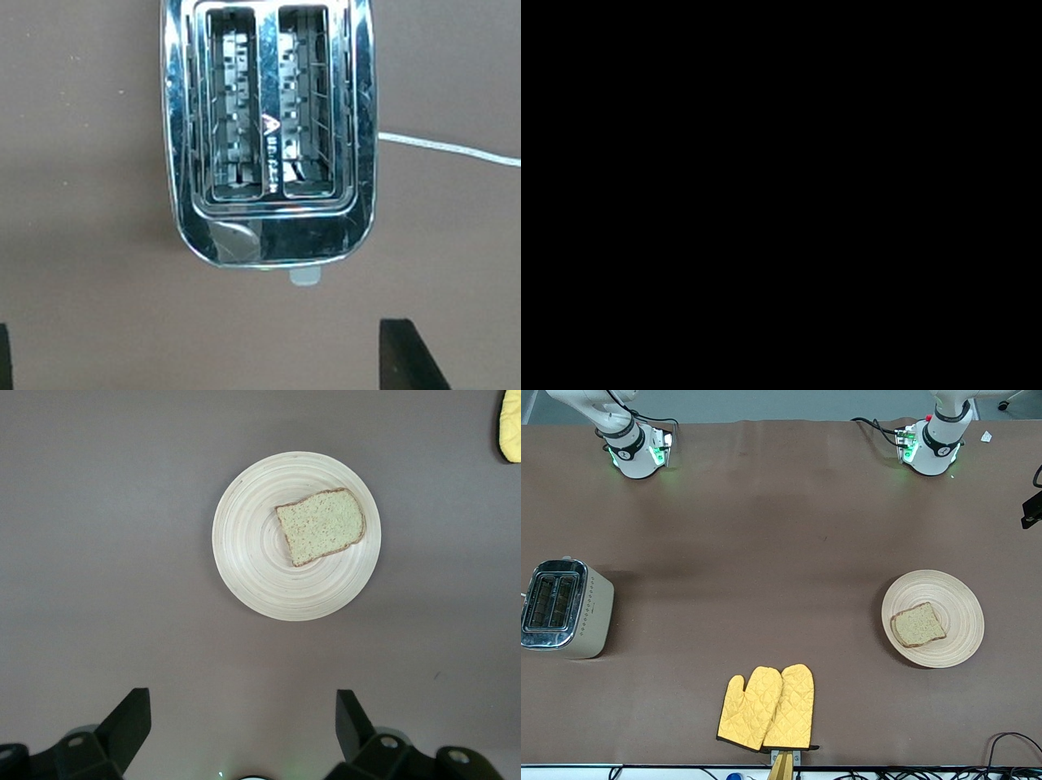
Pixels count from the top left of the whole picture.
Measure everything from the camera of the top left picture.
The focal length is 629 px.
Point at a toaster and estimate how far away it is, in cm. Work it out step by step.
Position in the image: (271, 110)
Opposite edges: (162, 97), (376, 97)
Size in the image = 376 - 162 = 214 px
Actual size ≈ 15.4 cm
Distance from the camera = focal length × actual size / size in the image = 629 × 15.4 / 214 = 45.3 cm
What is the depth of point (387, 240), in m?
0.642
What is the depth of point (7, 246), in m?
0.643
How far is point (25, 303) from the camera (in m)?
0.648
